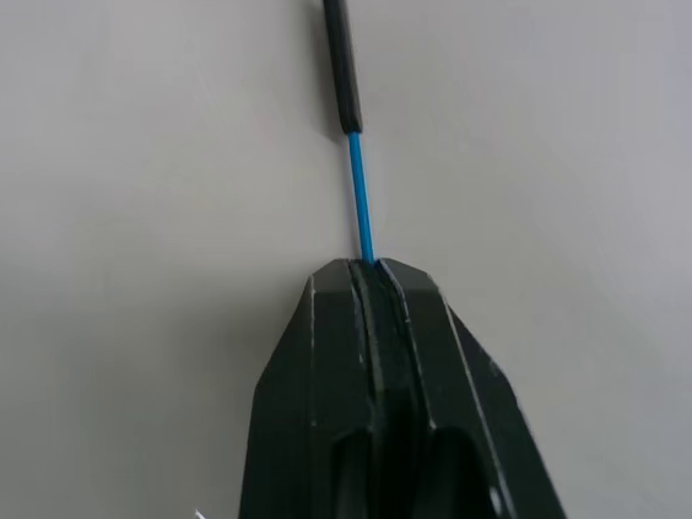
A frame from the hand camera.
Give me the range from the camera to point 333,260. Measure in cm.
about 9.5 centimeters
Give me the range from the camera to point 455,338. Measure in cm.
about 6.7 centimeters
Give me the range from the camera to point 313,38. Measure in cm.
about 9.9 centimeters
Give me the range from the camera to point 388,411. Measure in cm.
about 6.0 centimeters
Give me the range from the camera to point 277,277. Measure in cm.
about 9.5 centimeters
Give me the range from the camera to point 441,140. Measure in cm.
about 10.2 centimeters
